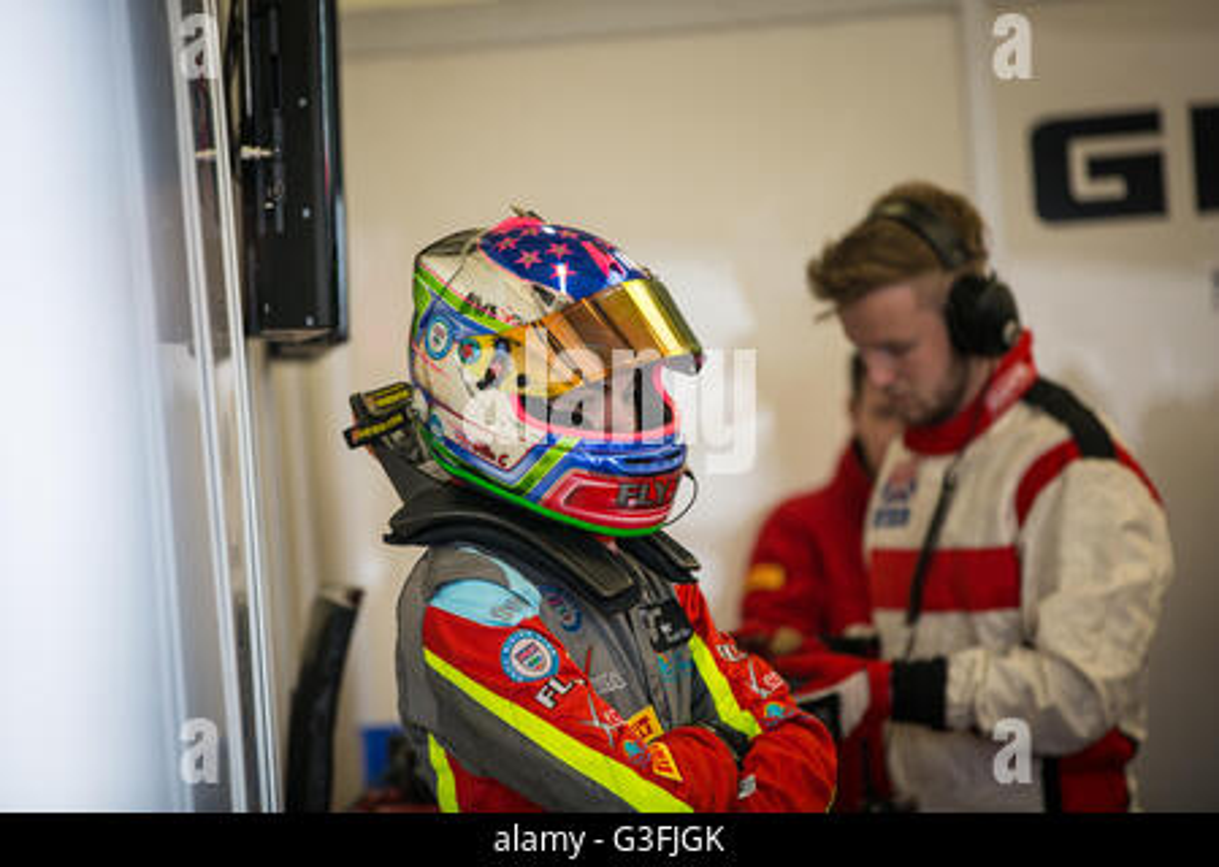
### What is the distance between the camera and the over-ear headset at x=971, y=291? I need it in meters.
1.922 meters from the camera.

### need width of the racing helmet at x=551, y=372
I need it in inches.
Somewhere near 8.8 inches.

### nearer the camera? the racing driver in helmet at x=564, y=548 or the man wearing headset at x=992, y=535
Pretty sure it's the racing driver in helmet.

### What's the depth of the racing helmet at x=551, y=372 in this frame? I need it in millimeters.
Close to 1430 millimeters.

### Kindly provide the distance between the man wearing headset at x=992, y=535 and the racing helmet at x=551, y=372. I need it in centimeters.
Close to 74.3 centimeters.

